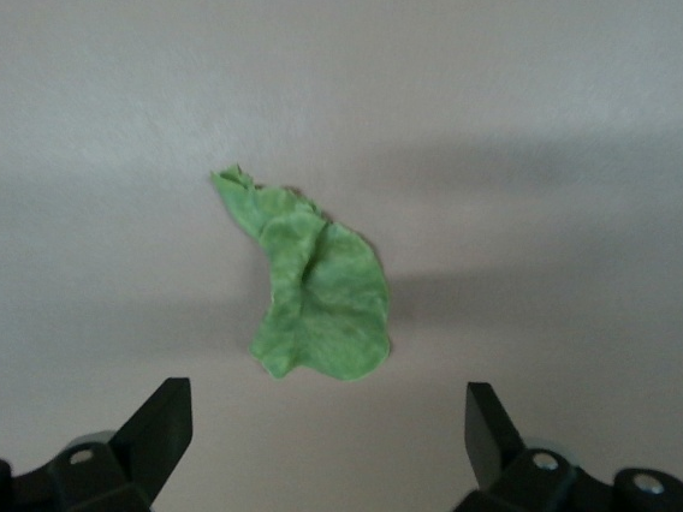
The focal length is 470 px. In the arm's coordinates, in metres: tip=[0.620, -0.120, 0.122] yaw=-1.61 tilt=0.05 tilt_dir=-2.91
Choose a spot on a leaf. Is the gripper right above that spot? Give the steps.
Leaf: pixel (319, 291)
Where the gripper would land: (338, 308)
Error right in the image ≈ -0.011 m
Error up in the image ≈ 0.011 m
Image right, in the arm's axes = (cos(yaw), sin(yaw)) = (cos(-1.61), sin(-1.61)) = (-0.039, -0.999)
Image up, in the arm's axes = (-sin(yaw), cos(yaw)) = (0.999, -0.039)
Move = error right × image right + error up × image up = -0.011 × (-0.039, -0.999) + 0.011 × (0.999, -0.039) = (0.011, 0.011) m
New position = tip + move = (0.620, -0.120) + (0.011, 0.011) = (0.631, -0.109) m
Distance to move = √(0.011² + 0.011²) = 0.016 m
Lined up (within 0.02 m)? 0.016 < 0.02, so yes
